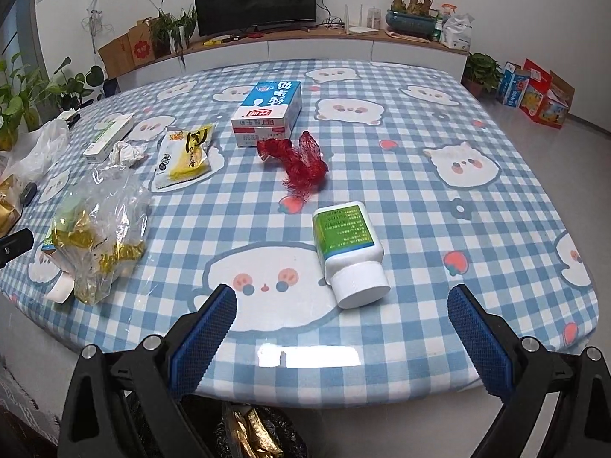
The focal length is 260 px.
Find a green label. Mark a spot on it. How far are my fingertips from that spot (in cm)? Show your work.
Where the fingertips would meet: pixel (347, 287), depth ≈ 12.9 cm
Green label: pixel (341, 231), depth ≈ 17.6 cm
Ahead = object depth - fingertip depth = 17.6 - 12.9 = 4.7 cm
Right of the fingertips ≈ -0.3 cm
Down from the fingertips ≈ -2.6 cm
Distance = sqrt(ahead^2 + right^2 + down^2) = sqrt(4.7^2 + (-0.3)^2 + (-2.6)^2) = 5.4 cm
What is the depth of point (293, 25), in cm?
126.1
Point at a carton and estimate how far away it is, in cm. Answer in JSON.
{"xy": [268, 113], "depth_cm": 27.4}
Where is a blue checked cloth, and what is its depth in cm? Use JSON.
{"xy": [457, 209], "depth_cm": 25.2}
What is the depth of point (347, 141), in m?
0.31
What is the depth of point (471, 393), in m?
0.50
